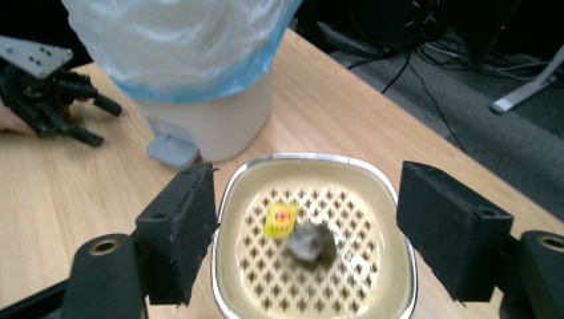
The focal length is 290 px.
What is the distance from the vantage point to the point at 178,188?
0.082m

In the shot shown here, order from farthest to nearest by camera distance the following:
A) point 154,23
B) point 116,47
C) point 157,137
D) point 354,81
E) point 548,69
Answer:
point 548,69
point 354,81
point 157,137
point 116,47
point 154,23

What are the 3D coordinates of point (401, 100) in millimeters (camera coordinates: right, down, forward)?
(623, -307, 1503)

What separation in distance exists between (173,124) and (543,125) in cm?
175.7

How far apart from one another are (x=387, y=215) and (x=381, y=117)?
0.930 ft

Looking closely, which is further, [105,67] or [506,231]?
[105,67]

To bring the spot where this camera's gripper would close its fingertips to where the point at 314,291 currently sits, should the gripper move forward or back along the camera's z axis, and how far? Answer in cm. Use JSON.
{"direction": "forward", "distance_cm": 9.5}

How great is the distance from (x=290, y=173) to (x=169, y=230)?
19.6 centimetres

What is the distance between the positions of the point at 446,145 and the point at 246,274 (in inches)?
14.84

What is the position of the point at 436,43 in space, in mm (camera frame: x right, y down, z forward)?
(1004, -750, 1854)

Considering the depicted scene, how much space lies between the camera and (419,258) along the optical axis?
332 millimetres

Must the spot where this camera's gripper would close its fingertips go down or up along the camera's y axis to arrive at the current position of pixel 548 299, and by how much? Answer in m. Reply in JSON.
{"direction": "down", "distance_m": 0.018}

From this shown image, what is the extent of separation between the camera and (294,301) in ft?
0.668

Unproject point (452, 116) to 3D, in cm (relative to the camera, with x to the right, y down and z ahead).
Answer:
(85.2, -21.4, 142.9)

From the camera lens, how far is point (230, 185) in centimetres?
23.4

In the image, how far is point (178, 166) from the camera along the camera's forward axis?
0.376 metres

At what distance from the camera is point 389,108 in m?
0.495

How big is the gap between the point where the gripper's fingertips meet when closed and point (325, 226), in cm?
12.5

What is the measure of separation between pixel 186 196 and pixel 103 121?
18.56 inches

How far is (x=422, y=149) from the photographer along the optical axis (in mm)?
437

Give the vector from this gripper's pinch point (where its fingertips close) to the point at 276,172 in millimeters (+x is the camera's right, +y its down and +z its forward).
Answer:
(-14, 5, 142)

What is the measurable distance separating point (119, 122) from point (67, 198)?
0.466ft

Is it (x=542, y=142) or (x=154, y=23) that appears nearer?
(x=154, y=23)

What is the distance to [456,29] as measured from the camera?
1.920 m

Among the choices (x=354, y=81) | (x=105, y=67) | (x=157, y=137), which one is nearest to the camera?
(x=105, y=67)

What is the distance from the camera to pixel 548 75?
1.494m

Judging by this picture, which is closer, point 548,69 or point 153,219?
point 153,219
